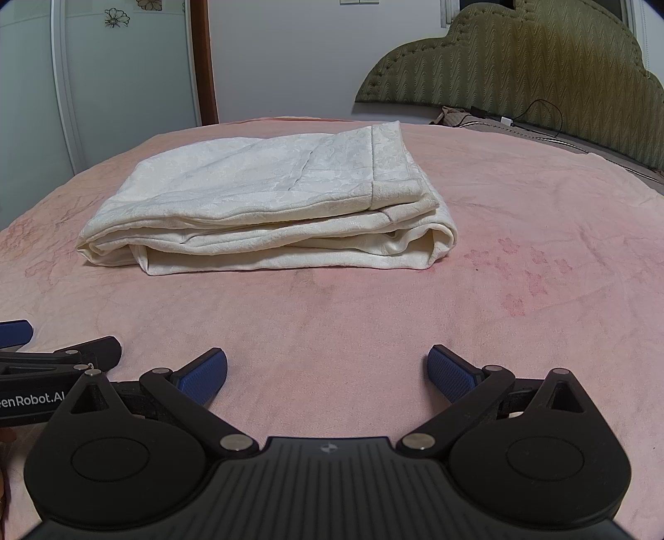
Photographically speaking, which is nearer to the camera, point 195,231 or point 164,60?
point 195,231

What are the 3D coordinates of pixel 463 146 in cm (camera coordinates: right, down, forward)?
(21.8, -21.4, 44.5)

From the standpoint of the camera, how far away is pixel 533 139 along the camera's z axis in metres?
0.822

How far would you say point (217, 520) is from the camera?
1.39 inches

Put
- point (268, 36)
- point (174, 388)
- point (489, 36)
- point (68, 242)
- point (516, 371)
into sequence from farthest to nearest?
1. point (268, 36)
2. point (489, 36)
3. point (68, 242)
4. point (516, 371)
5. point (174, 388)

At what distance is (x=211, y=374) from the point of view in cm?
11.7

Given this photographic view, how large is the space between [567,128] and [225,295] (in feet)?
5.133

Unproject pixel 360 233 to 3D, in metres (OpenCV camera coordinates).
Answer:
(0.019, -0.028, 0.196)

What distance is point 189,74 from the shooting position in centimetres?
114.1

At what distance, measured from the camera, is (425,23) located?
0.931 m

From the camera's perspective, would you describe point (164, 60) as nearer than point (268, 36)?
Yes

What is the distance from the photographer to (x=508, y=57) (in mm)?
893

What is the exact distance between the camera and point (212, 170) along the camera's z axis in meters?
0.274

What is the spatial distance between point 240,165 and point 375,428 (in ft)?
0.860

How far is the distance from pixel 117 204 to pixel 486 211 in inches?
12.76

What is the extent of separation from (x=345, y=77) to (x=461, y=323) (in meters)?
1.345

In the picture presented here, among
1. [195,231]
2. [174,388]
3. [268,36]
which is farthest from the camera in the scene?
[268,36]

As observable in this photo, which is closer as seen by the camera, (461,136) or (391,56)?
(461,136)

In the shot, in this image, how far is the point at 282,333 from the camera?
0.155m

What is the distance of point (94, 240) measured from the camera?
191 millimetres

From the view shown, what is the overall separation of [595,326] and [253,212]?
0.228m

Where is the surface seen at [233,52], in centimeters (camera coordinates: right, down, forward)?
(-45.9, -107.3, 115.2)

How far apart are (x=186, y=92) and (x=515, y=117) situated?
1496 millimetres
